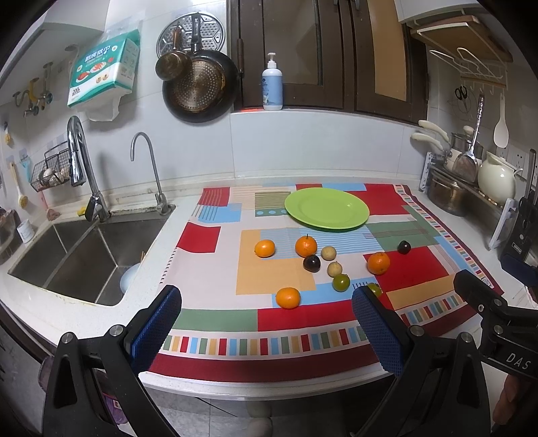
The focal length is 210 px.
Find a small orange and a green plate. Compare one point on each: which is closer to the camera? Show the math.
Small orange: pixel (264, 248), depth ≈ 36.6 cm
Green plate: pixel (328, 208), depth ≈ 52.2 cm
Compare the depths: 36.6 < 52.2
Closer to the camera: small orange
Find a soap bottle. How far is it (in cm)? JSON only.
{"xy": [271, 76], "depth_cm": 46.6}
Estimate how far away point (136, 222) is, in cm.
55.3
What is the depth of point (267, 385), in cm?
18.6
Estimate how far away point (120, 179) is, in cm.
59.5
